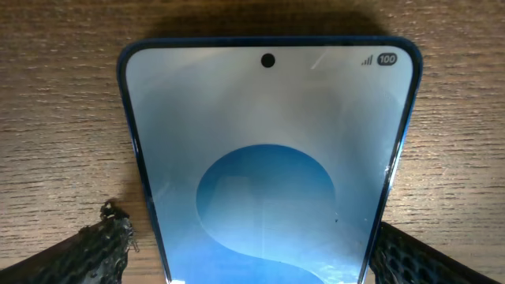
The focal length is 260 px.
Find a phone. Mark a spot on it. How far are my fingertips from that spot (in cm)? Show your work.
Where the fingertips would meet: pixel (250, 233), depth ~ 9.5 cm
Phone: pixel (267, 117), depth ~ 6.8 cm
Forward = object depth - fingertip depth = 6.8 - 9.5 = -2.7 cm
Right of the fingertips ~ 0.5 cm
Down from the fingertips ~ -4.0 cm
Distance = sqrt(forward**2 + right**2 + down**2) = sqrt((-2.7)**2 + 0.5**2 + (-4.0)**2) = 4.9 cm
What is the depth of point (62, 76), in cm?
7.3
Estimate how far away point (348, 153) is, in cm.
7.2
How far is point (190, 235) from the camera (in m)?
0.086
